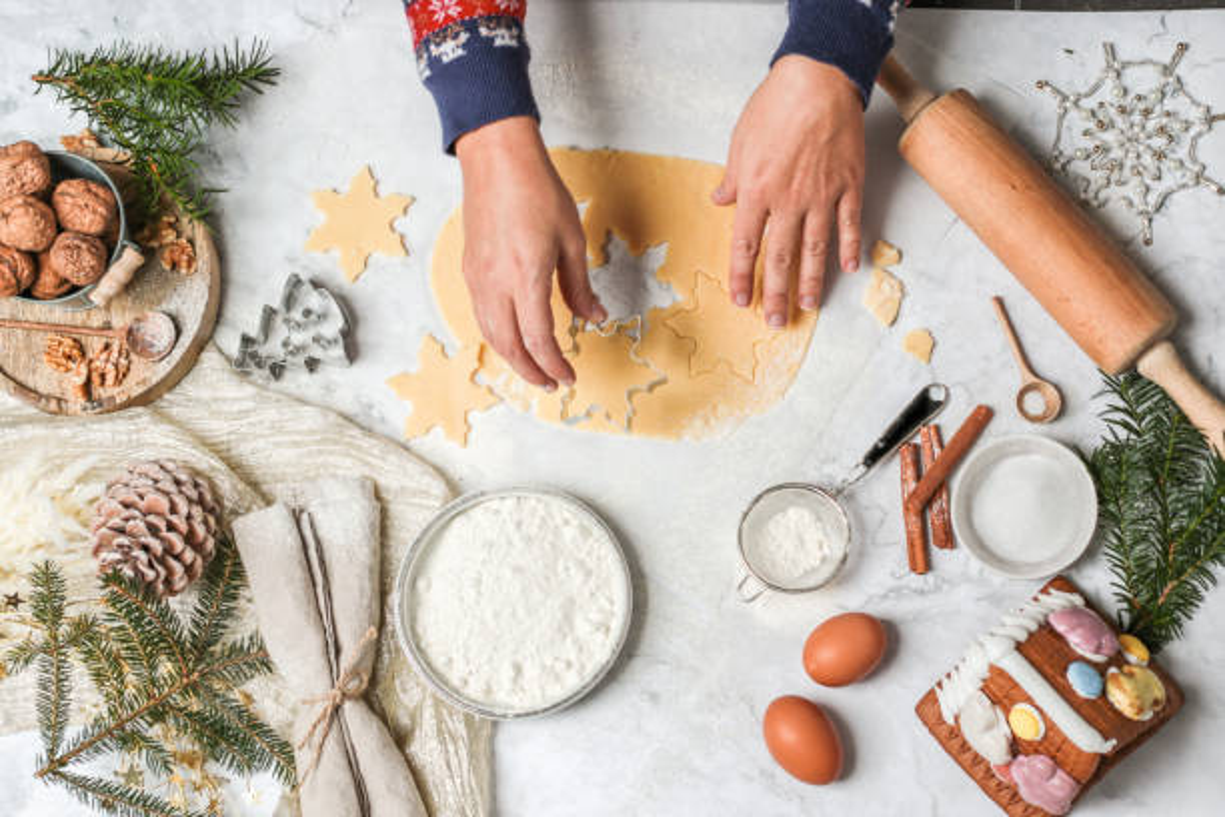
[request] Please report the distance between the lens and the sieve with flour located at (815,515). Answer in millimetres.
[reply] That's 754 millimetres.
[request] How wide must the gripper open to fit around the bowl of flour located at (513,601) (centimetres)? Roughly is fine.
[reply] About 16 centimetres across.
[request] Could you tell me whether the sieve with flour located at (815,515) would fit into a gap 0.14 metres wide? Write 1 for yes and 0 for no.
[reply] 1
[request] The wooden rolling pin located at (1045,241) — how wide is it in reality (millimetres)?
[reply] Maybe 59 millimetres.
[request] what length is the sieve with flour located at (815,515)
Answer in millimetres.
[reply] Probably 197 millimetres.
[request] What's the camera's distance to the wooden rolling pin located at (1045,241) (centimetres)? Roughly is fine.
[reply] The camera is 70 centimetres from the wooden rolling pin located at (1045,241).
